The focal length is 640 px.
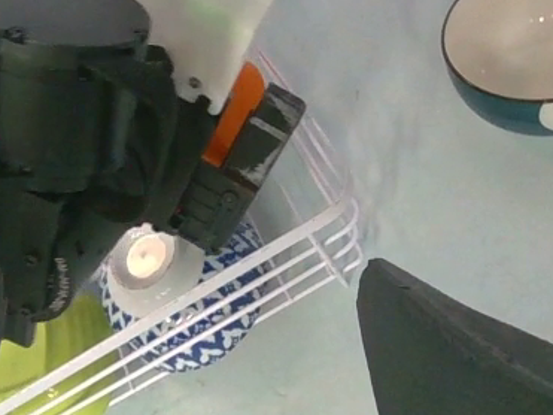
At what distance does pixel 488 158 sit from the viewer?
424 mm

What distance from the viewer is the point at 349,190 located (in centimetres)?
44.8

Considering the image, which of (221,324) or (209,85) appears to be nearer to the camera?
(209,85)

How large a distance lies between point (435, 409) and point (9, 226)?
0.479ft

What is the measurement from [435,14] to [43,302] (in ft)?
1.246

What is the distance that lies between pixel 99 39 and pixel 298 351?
275 millimetres

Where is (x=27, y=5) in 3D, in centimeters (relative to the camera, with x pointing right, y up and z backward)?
(-7.3, 5.9, -17.9)

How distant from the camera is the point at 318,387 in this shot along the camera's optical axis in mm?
392

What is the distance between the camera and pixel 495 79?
420mm

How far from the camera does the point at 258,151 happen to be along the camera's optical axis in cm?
31.8

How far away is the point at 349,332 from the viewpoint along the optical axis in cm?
40.1

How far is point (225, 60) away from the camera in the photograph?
271 millimetres

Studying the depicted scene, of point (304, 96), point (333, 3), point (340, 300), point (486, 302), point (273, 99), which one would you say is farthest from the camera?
point (333, 3)

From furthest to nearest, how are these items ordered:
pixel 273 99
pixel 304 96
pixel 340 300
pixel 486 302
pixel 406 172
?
1. pixel 304 96
2. pixel 406 172
3. pixel 340 300
4. pixel 486 302
5. pixel 273 99

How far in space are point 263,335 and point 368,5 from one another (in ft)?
0.906

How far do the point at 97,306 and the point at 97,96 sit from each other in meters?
0.278

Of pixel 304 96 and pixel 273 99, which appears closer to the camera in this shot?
pixel 273 99

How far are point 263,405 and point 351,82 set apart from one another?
0.243m

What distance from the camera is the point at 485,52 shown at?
419 mm

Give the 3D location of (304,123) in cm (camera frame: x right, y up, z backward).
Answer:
(1.9, 6.3, -49.1)

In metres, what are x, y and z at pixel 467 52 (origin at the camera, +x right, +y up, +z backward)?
(0.114, 0.094, -0.410)

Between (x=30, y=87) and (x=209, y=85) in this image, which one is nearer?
(x=30, y=87)

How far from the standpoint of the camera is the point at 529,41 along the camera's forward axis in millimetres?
425
